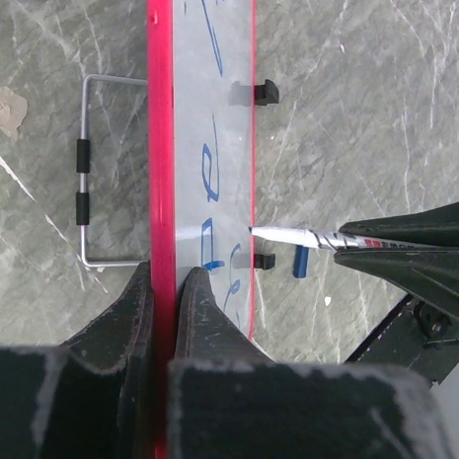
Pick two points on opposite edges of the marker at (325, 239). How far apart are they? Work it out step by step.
Physical size ≈ 7.9 cm
Endpoints: (251, 233), (404, 247)
Apparent size = √((404 − 251)² + (247 − 233)²) = 154 px
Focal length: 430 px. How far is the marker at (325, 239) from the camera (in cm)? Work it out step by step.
Depth = focal length × physical size / apparent size = 430 × 7.9 / 154 = 22.1 cm
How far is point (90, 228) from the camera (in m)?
0.344
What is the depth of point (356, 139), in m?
0.454
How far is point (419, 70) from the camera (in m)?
0.486
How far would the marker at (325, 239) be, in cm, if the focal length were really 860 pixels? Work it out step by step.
Depth = focal length × physical size / apparent size = 860 × 7.9 / 154 = 44.1 cm
